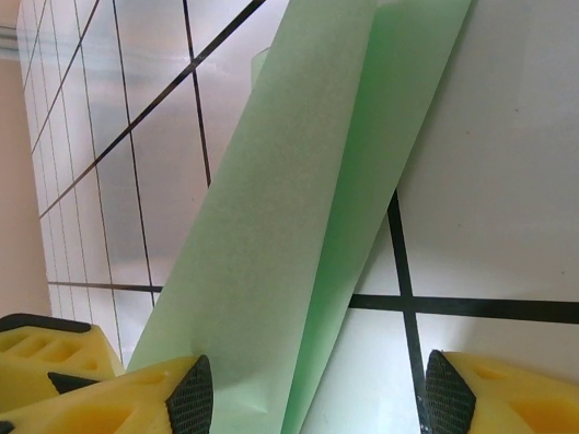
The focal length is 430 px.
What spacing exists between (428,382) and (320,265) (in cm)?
4.5

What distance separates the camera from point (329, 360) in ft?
0.435

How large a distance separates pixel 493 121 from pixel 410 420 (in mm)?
75

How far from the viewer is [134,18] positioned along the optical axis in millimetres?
246

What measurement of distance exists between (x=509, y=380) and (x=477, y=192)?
0.037 metres

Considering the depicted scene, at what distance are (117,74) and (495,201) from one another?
0.264m

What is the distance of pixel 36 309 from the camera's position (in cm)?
71.3

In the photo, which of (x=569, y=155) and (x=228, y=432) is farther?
(x=228, y=432)

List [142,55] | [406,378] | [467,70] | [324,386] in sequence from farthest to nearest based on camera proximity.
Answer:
[142,55] > [324,386] > [406,378] > [467,70]

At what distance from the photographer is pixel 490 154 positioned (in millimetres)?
84

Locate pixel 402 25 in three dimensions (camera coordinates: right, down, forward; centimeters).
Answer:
(2.6, -4.4, 9.7)

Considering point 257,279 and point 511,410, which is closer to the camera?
point 511,410

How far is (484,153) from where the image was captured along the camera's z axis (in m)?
0.085

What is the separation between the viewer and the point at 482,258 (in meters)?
0.088

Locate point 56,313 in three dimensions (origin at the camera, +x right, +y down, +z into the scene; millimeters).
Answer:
(-335, 139, 635)

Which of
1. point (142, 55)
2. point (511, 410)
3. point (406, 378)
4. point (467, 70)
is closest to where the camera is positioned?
point (511, 410)

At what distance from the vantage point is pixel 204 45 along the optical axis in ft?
0.591

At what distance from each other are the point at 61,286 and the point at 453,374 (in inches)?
23.29

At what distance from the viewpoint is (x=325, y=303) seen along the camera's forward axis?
12.7cm

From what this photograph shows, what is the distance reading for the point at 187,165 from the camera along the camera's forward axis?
0.206 meters

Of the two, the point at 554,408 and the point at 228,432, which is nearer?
the point at 554,408

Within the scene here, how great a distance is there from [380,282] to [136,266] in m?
0.217

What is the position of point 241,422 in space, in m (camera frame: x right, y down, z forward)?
(-0.012, 0.050, 0.106)
